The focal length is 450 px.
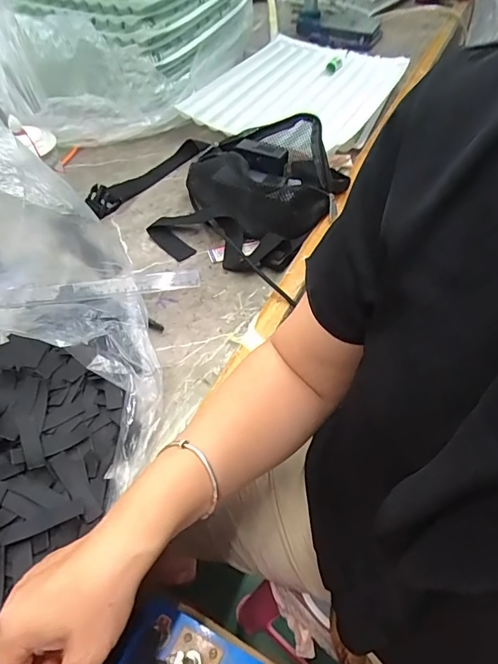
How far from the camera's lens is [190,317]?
548 mm

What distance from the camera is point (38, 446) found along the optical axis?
0.422m

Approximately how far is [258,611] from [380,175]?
2.710 feet

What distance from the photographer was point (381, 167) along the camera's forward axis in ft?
0.822

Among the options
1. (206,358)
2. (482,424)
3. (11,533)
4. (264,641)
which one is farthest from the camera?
(264,641)

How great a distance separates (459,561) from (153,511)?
7.41 inches

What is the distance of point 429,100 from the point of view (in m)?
0.231

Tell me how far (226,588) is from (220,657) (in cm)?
59.2

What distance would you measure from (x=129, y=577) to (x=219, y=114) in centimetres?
77.5

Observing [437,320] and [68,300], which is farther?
[68,300]

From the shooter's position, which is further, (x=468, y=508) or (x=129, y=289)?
(x=129, y=289)

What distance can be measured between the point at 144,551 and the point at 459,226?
0.880 ft

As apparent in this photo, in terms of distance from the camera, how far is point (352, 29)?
113.9 cm

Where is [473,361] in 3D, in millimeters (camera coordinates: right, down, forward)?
(108, 14, 214)

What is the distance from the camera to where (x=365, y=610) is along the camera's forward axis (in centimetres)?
34.7

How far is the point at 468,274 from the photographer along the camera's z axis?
0.714 ft

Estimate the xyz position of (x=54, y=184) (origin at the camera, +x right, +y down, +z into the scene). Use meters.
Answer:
(-0.232, -0.175, 0.531)

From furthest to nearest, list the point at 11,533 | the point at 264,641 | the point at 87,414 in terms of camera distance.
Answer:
the point at 264,641, the point at 87,414, the point at 11,533

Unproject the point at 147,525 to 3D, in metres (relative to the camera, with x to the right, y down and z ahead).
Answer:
(-0.068, 0.129, 0.297)

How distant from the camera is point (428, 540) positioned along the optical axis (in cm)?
24.1

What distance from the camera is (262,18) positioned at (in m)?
1.303

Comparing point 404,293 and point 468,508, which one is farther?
point 404,293

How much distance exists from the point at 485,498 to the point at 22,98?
0.903 m
